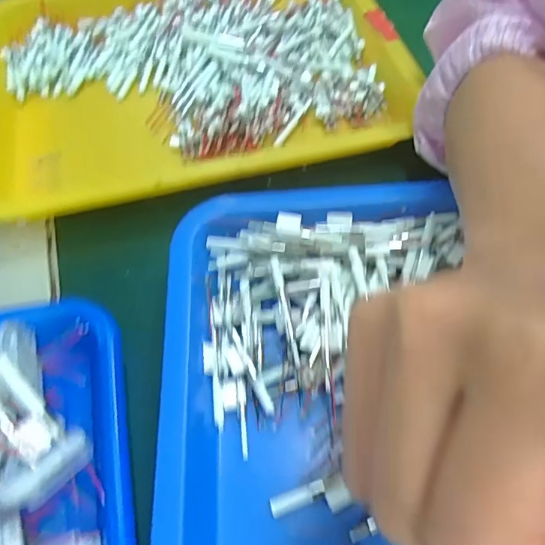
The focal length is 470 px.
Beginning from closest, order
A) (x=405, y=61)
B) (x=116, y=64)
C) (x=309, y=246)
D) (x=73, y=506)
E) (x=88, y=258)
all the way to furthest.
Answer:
(x=73, y=506) → (x=309, y=246) → (x=88, y=258) → (x=405, y=61) → (x=116, y=64)

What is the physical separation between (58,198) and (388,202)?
0.212 m

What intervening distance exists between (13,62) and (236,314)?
0.306 metres

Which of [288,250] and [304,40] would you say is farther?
[304,40]

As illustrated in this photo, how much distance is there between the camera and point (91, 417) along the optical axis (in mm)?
245

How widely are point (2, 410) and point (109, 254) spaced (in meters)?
0.141

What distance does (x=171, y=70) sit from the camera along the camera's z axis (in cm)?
38.7

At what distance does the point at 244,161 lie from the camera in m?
0.308

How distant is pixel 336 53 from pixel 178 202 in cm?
19.1

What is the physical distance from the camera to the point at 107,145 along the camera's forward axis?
36.3 centimetres

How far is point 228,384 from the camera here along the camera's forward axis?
0.830 feet

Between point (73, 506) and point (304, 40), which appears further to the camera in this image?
point (304, 40)

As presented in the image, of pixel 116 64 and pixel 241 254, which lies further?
pixel 116 64

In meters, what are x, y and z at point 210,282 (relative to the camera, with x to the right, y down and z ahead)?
(-0.037, 0.006, 0.275)

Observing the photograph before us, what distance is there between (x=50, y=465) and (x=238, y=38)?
1.094 feet

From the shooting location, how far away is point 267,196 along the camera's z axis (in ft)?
0.962

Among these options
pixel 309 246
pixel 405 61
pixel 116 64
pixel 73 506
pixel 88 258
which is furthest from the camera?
pixel 116 64

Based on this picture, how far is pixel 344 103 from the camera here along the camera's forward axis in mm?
363

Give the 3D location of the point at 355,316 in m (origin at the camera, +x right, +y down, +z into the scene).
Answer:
(0.021, 0.011, 0.118)

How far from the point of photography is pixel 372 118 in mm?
363

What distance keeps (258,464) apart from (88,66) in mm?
351

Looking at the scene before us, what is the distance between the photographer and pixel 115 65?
0.399m

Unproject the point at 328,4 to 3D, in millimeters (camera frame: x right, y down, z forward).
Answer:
(51, -241, 421)
